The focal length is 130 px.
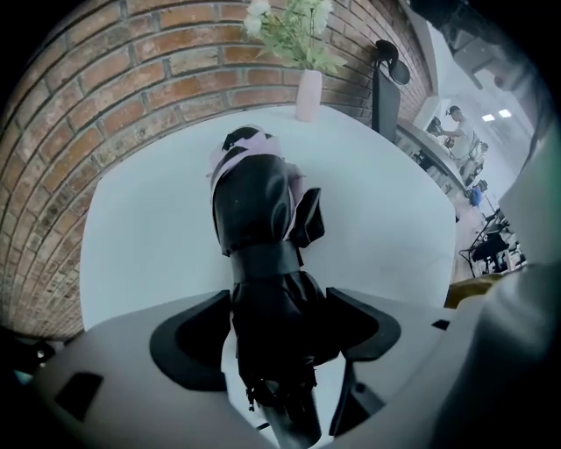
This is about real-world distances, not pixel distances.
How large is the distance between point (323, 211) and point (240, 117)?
33.1 cm

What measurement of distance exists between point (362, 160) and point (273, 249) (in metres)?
0.262

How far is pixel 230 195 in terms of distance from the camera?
10.4 centimetres

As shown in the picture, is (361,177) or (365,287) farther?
(361,177)

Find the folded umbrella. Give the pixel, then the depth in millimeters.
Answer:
(255, 197), 101 millimeters

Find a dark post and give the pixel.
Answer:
(382, 88)

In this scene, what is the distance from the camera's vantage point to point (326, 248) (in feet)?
0.436

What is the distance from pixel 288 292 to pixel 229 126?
0.343m

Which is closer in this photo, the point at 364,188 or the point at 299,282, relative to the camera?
the point at 299,282

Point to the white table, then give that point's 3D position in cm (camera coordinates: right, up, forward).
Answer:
(386, 218), at (15.2, 1.1, 16.0)

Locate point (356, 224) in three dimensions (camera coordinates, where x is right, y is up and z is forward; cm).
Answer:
(9.4, 0.2, 15.0)

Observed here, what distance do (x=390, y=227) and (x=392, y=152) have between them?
299 mm

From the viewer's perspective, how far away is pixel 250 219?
0.330 feet

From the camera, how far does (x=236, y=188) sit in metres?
0.103

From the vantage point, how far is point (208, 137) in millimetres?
226

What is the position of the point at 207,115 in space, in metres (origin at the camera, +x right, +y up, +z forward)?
(-0.192, 0.293, 0.261)

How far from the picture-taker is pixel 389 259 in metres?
0.132

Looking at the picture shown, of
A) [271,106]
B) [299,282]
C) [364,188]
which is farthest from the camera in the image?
[271,106]

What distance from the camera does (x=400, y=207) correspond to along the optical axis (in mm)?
176

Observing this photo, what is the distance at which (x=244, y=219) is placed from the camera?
0.101 meters

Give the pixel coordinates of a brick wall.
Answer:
(104, 79)
